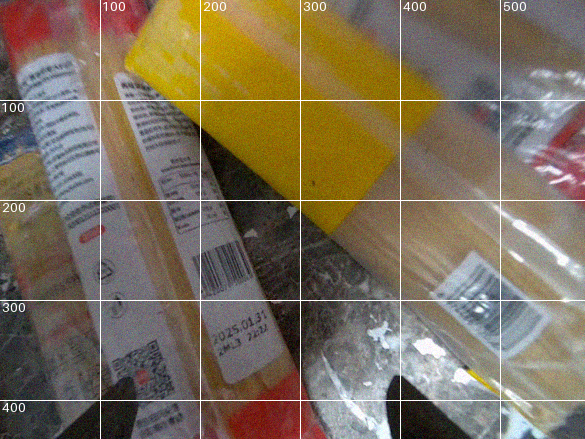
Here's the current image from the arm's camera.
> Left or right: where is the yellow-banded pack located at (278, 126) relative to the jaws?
right
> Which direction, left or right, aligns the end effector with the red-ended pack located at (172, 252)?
left
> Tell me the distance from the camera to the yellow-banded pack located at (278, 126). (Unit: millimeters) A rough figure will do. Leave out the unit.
132
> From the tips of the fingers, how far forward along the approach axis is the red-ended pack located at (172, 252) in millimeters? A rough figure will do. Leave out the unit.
53
